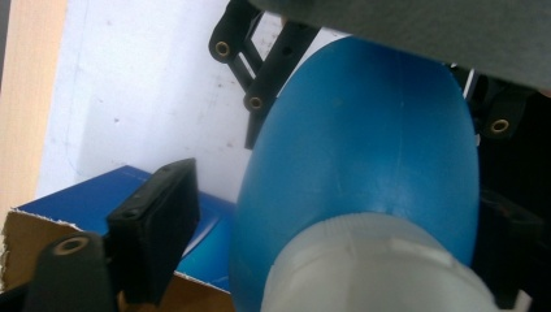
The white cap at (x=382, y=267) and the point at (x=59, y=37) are 471 millimeters apart.
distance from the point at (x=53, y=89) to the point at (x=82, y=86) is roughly 41 millimeters
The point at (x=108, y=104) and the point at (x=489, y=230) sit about 419 millimeters from each other.
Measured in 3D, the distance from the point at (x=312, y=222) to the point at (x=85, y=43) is 419 millimeters.
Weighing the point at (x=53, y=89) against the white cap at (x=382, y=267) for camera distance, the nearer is the white cap at (x=382, y=267).
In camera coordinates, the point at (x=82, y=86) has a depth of 370 millimeters.
